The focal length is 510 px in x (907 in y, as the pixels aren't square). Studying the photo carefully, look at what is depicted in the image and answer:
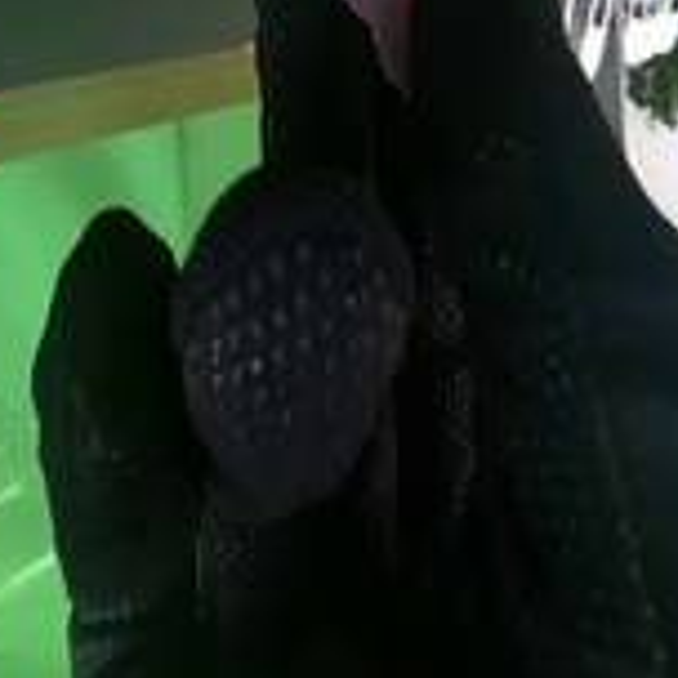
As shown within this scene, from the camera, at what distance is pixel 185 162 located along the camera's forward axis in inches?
44.00

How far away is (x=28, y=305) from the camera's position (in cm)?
89.0

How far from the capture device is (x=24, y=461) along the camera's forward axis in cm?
88.1

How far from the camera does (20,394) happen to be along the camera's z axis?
0.878 meters

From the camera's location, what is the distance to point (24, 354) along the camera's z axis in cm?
88.3

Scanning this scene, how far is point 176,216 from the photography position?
112.3 cm
